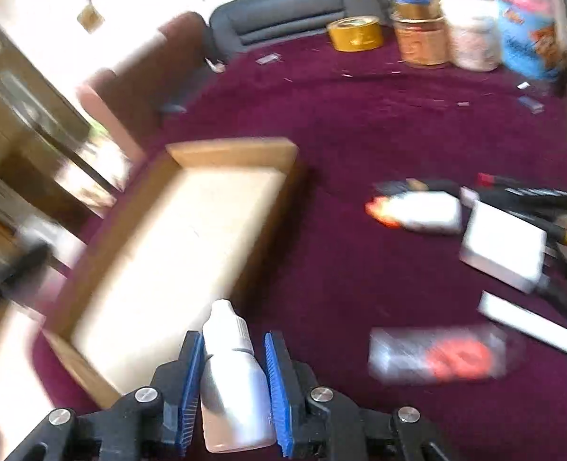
Between the point at (159, 72) and the point at (344, 376), the one lying at greater depth is the point at (159, 72).
Of the point at (429, 343) and the point at (318, 114), the one farther from the camera is the point at (318, 114).
The estimated depth of the point at (21, 403) from the camera is 106.2 cm.
Looking at the point at (200, 284) and the point at (433, 240), the one further back is the point at (200, 284).
